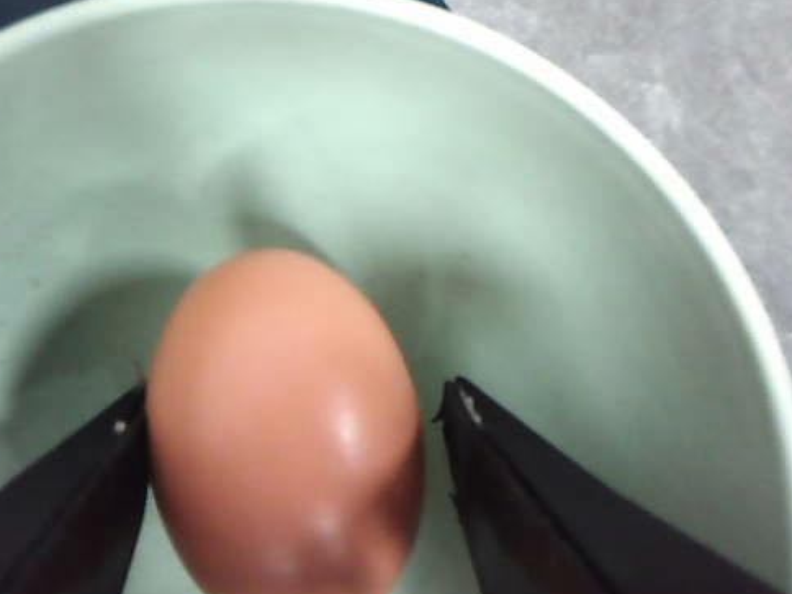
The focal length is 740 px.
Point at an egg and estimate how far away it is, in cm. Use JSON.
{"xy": [282, 405], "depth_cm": 10.4}
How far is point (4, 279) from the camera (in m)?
0.118
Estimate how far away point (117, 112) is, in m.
0.112
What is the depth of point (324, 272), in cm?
12.4
